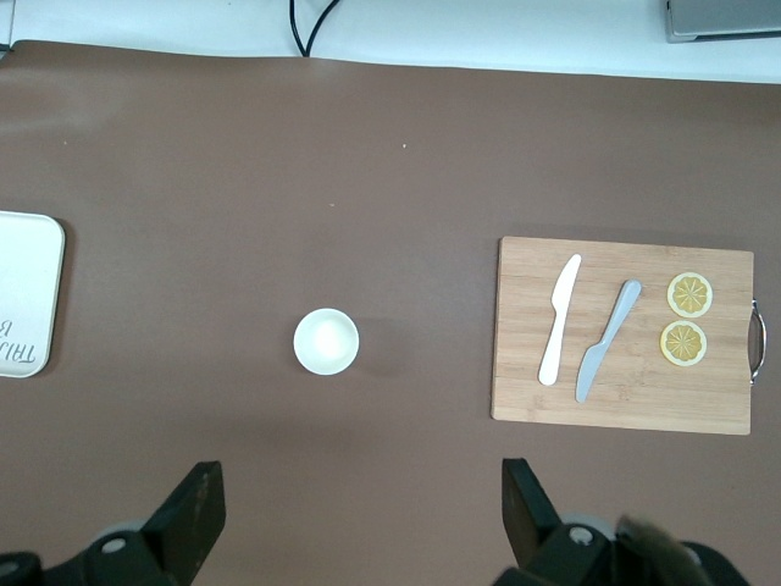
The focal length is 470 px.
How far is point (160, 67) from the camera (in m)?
0.654
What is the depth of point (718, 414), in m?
0.606
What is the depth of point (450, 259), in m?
0.630
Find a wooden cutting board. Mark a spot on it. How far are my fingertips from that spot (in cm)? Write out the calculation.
Where the fingertips would meet: at (362, 466), depth ≈ 16.4 cm
Wooden cutting board: at (641, 391), depth ≈ 60.7 cm
Ahead = object depth − fingertip depth = 60.7 − 16.4 = 44.3 cm
Right of the fingertips ≈ 33.2 cm
Down from the fingertips ≈ 6.5 cm
Total distance = √(ahead² + right² + down²) = √(44.3² + 33.2² + 6.5²) = 55.7 cm
